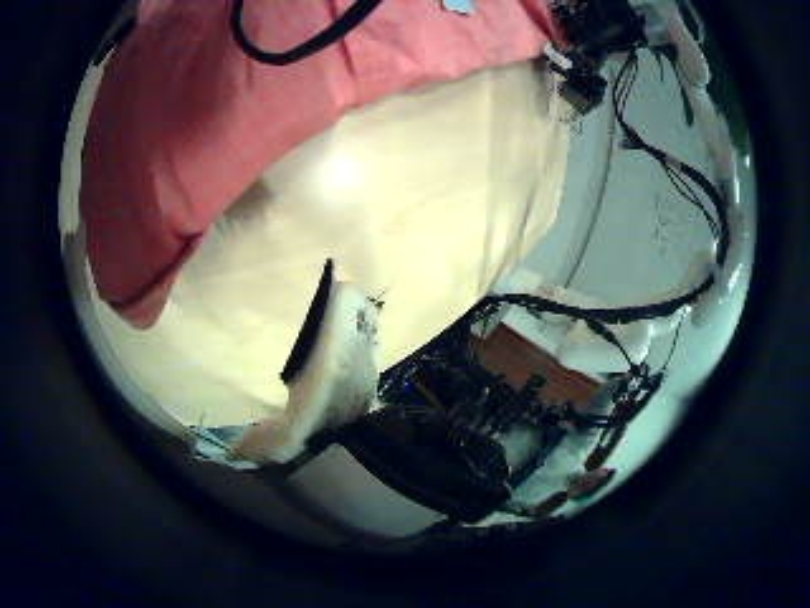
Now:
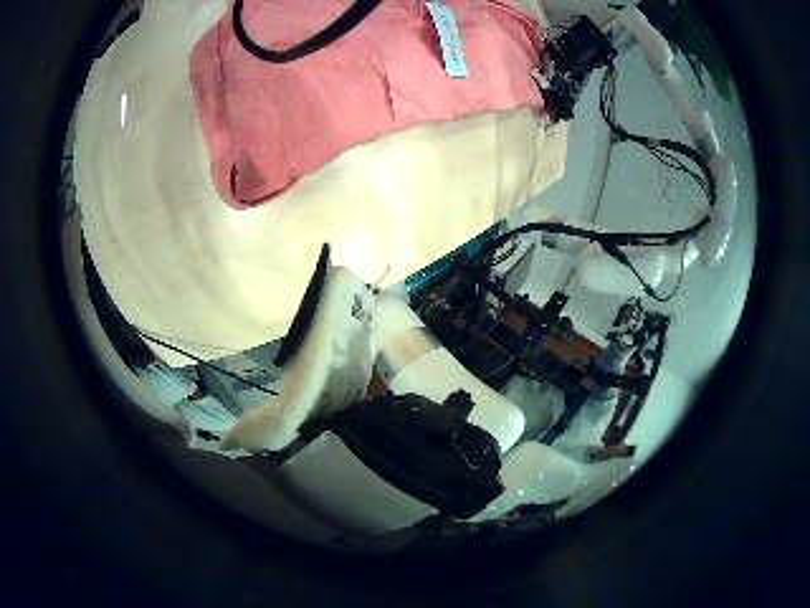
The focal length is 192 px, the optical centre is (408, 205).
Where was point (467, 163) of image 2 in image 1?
[442, 271]
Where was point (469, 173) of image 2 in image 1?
[445, 278]
